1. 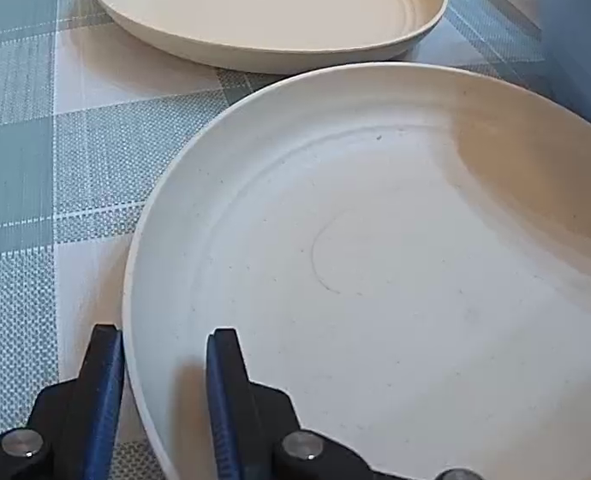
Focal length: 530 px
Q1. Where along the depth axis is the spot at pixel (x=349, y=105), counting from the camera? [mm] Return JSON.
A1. {"result_mm": 228}

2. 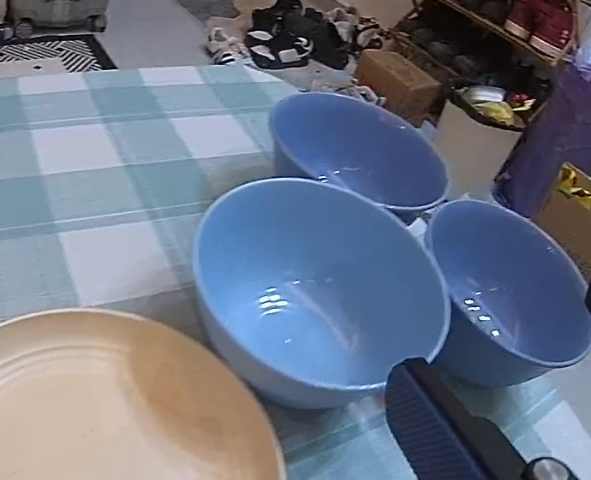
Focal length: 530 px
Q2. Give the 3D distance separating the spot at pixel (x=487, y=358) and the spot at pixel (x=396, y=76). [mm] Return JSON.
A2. {"result_mm": 1916}

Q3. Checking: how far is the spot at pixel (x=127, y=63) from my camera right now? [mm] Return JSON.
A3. {"result_mm": 1868}

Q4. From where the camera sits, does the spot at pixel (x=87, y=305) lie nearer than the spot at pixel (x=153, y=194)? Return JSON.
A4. {"result": true}

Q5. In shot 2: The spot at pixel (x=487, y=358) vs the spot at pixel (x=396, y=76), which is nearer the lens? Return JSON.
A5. {"result": "spot at pixel (x=487, y=358)"}

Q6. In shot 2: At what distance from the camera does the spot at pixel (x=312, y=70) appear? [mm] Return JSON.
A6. {"result_mm": 2342}

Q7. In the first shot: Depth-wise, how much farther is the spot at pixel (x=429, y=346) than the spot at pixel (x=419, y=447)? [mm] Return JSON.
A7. {"result_mm": 24}

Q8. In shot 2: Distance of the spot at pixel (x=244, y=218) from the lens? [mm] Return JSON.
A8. {"result_mm": 434}

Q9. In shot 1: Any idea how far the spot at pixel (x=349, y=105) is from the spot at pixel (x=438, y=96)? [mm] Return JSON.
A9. {"result_mm": 47}

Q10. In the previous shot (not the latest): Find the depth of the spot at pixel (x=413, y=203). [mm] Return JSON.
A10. {"result_mm": 217}

